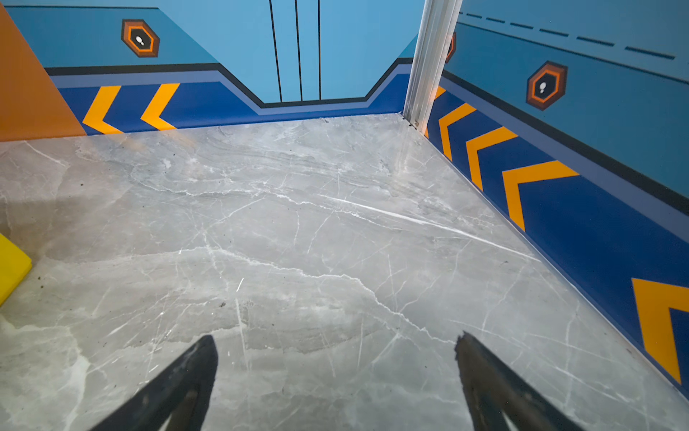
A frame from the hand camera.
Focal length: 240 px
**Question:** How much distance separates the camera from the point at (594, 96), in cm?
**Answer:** 23.3 cm

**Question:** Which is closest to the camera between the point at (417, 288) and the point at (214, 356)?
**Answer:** the point at (214, 356)

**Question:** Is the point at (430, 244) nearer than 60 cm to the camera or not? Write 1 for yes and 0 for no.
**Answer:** 1

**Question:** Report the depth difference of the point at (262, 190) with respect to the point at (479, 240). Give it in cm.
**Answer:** 4.4 cm

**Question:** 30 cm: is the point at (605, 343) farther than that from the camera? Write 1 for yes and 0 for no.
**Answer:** 0

